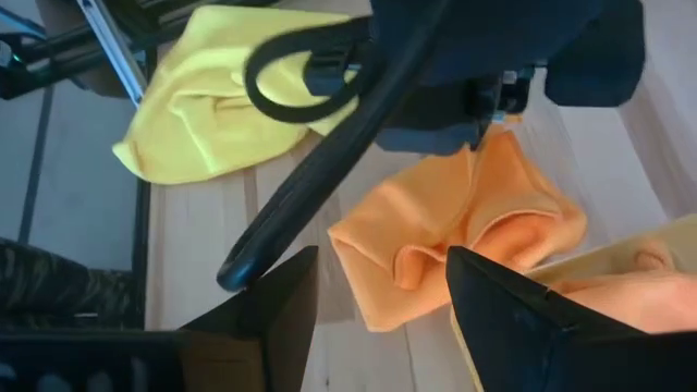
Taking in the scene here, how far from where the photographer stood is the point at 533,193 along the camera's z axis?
258 mm

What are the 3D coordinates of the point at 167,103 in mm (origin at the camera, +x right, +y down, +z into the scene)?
(-226, -117, 436)

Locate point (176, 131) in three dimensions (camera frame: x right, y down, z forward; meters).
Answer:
(-0.206, -0.080, 0.421)

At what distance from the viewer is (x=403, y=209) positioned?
30.8 cm

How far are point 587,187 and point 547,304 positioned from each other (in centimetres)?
28.4

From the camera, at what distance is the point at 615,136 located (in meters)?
0.304

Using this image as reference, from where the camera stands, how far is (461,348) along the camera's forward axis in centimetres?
28.8

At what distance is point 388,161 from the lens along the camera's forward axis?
35.3 cm

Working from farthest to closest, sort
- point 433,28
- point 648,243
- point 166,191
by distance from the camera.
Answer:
1. point 166,191
2. point 648,243
3. point 433,28

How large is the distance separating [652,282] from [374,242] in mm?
188

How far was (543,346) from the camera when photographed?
0.061m

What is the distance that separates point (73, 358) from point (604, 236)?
13.46 inches

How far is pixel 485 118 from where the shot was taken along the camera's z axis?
0.148 m

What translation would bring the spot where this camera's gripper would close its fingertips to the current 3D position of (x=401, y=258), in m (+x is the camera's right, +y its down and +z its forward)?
(0.031, 0.030, 0.177)

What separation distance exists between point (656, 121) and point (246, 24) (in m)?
0.434

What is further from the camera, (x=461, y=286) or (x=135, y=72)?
(x=135, y=72)

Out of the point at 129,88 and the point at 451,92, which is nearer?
the point at 451,92

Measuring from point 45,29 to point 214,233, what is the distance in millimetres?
466

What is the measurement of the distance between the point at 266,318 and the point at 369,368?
273 mm

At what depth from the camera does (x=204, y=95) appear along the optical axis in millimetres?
424

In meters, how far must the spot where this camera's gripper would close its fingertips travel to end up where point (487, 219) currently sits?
0.164

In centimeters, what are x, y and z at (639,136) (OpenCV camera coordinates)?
(24.6, -5.2, 29.8)

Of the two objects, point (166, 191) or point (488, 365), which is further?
point (166, 191)

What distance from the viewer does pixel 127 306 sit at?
0.382 meters

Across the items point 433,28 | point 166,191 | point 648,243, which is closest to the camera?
point 433,28

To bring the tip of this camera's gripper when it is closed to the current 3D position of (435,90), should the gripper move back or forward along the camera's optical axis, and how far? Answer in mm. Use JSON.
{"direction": "forward", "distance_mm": 41}

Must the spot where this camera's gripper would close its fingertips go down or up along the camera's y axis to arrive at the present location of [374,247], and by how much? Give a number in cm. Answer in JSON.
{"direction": "down", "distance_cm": 2.4}
